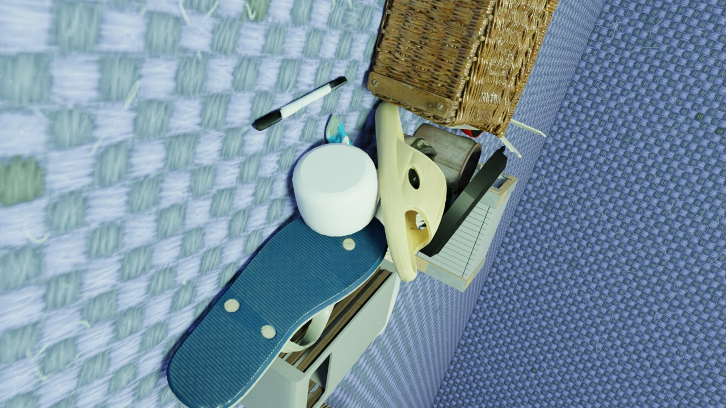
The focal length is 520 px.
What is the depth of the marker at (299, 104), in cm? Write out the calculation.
Edge pixels: (254, 128), (346, 78)
True size across the view ≈ 10.8 cm
Size in the image = √((346 − 254)² + (128 − 78)²) = 105 px
Distance from the camera = focal length × true size ÷ size in the image = 520 × 10.8 ÷ 105 = 53.5 cm
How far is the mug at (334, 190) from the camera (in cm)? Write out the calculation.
Edge pixels: (334, 143), (334, 236)
True size across the view ≈ 10.7 cm
Size in the image = 236 − 143 = 93 px
Distance from the camera = focal length × true size ÷ size in the image = 520 × 10.7 ÷ 93 = 59.8 cm
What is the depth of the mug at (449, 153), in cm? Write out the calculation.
Edge pixels: (413, 135), (476, 166)
True size across the view ≈ 12.3 cm
Size in the image = √((476 − 413)² + (166 − 135)²) = 70 px
Distance from the camera = focal length × true size ÷ size in the image = 520 × 12.3 ÷ 70 = 91.4 cm
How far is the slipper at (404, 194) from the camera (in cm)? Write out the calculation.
Edge pixels: (392, 104), (406, 282)
True size across the view ≈ 22.2 cm
Size in the image = √((406 − 392)² + (282 − 104)²) = 179 px
Distance from the camera = focal length × true size ÷ size in the image = 520 × 22.2 ÷ 179 = 64.5 cm
